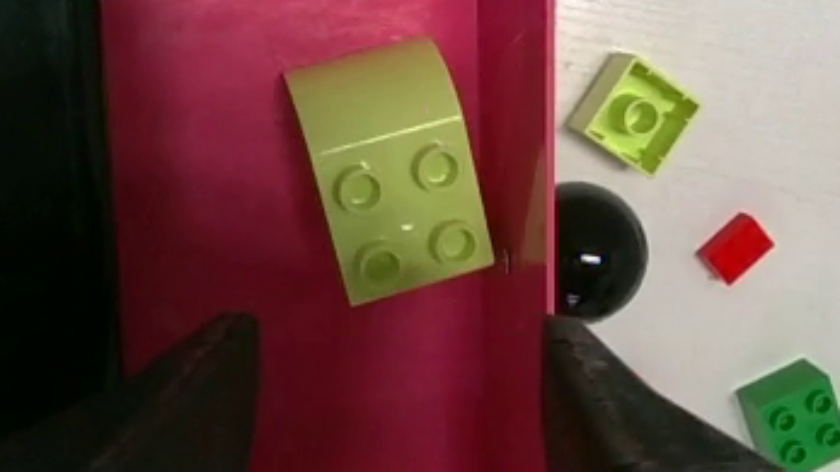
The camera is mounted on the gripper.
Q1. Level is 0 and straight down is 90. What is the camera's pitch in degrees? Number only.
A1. 73

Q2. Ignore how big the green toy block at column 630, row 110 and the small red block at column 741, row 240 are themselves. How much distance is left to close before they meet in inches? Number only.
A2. 1.6

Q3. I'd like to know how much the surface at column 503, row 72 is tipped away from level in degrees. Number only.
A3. 79

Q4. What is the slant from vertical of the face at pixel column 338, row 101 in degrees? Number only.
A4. 49

